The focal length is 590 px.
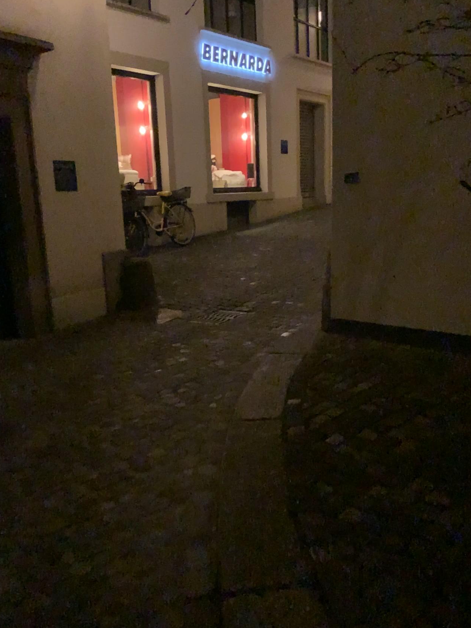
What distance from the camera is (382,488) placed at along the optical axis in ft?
7.55

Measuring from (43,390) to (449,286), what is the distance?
2.80 metres

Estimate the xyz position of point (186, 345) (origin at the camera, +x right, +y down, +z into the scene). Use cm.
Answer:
(-40, 26, 479)

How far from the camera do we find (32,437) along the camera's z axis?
322cm

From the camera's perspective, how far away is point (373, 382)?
350cm

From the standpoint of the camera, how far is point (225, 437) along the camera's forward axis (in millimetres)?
3026

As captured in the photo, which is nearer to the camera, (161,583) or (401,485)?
(161,583)

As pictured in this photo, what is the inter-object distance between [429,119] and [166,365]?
2439 mm

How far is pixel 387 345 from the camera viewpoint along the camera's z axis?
4.19m

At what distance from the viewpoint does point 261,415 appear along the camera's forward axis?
318 cm

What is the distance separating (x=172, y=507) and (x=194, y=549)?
0.30m

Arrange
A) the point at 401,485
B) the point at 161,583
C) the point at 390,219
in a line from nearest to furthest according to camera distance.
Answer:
the point at 161,583
the point at 401,485
the point at 390,219

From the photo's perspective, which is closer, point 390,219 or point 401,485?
point 401,485

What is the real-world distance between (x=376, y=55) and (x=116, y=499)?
3.28 meters

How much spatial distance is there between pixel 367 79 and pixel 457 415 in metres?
2.42

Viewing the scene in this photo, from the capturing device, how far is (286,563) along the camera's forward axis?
6.35 ft

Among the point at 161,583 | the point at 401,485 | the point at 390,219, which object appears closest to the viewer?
the point at 161,583

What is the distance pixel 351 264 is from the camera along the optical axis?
4462mm

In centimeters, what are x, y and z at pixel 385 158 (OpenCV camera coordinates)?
(103, -108, 414)

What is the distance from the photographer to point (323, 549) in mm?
1995

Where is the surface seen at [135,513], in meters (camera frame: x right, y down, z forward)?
(-0.41, 0.83, 2.43)

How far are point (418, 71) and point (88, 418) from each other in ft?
9.86
